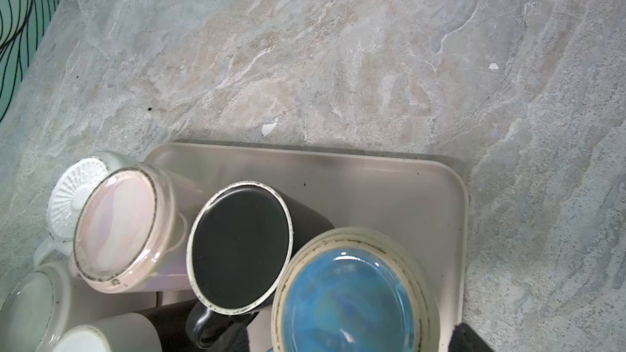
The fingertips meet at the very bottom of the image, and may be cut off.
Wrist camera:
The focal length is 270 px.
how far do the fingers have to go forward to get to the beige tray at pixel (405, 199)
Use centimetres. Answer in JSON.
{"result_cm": 16.0}
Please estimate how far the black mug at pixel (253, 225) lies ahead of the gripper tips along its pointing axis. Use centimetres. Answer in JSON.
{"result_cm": 9.0}
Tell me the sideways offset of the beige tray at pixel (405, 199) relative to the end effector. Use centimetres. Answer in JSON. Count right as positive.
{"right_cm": 5.6}
